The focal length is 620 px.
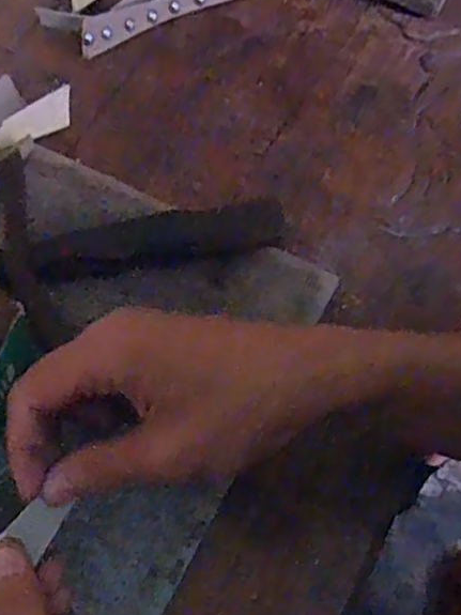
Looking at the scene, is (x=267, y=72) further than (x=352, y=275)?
Yes

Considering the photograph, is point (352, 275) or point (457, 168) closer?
point (352, 275)

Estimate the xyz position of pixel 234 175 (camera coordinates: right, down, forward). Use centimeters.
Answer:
(0.0, -8.7, 46.0)

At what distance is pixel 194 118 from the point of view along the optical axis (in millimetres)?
483

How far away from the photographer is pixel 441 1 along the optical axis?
0.565 m

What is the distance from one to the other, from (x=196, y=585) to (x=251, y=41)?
1.385ft

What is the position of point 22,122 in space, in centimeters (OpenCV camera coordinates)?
(-14.0, -12.0, 43.2)

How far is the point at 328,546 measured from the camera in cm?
31.7

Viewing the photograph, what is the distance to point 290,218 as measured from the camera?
0.438 metres

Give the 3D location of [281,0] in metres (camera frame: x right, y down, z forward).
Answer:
(0.036, -0.241, 0.573)

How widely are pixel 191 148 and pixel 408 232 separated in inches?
6.25

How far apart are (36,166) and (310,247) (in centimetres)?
18.5

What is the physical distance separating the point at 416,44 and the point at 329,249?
0.220 metres

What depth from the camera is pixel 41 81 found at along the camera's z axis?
0.480 m

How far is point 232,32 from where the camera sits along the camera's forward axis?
0.545 m

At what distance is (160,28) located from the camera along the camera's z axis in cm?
53.0

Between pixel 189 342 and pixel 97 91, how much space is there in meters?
0.283

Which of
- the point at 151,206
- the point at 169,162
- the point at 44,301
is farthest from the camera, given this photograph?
the point at 169,162

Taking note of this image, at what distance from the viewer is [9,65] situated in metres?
0.487

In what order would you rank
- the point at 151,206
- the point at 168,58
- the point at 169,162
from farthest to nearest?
the point at 168,58, the point at 169,162, the point at 151,206

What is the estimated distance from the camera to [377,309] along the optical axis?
41.5 centimetres

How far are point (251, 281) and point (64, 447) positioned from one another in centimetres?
17.9
